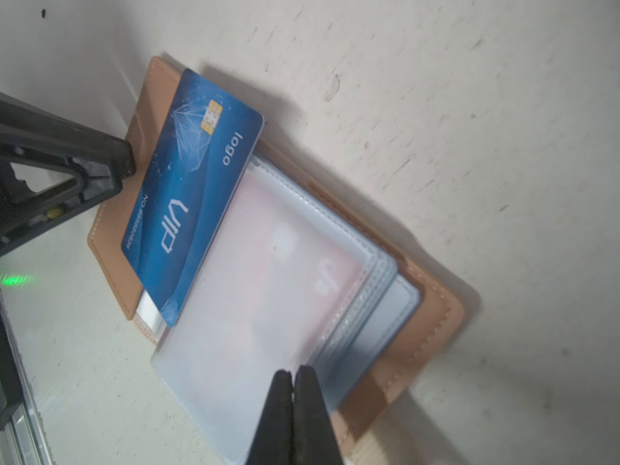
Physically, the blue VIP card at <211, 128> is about 8.2 centimeters in length.
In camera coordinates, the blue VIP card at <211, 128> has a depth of 11.2 centimeters.
